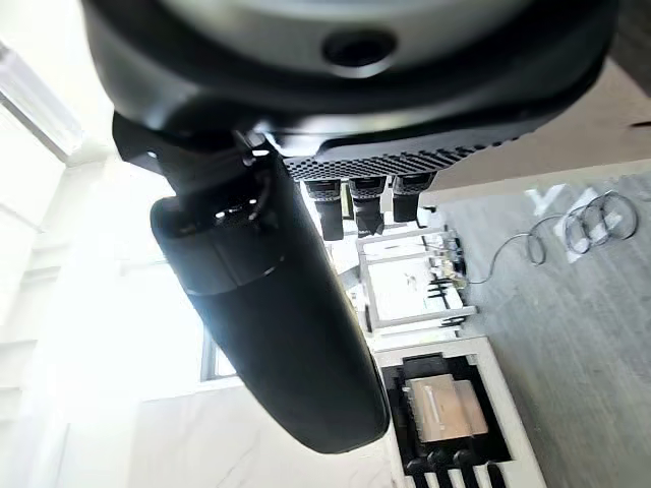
<question>Which one is deeper in the image, pixel (606,342) or pixel (374,398)?</question>
<answer>pixel (606,342)</answer>
<question>Find the distance between pixel (567,403) and the camera. (in m)</question>
<answer>1.250</answer>
<question>What's the z-distance of pixel (624,441) from the camera (m)?</question>
<answer>0.985</answer>
<question>Pick the nearer of pixel (468,70) and pixel (584,191).</question>
<answer>pixel (468,70)</answer>
<question>How far does pixel (271,254) lie from the point of view of this shot (m)?</question>
<answer>0.060</answer>
<question>Pixel (584,191) and pixel (374,398): distance (m)?</question>
<answer>1.280</answer>
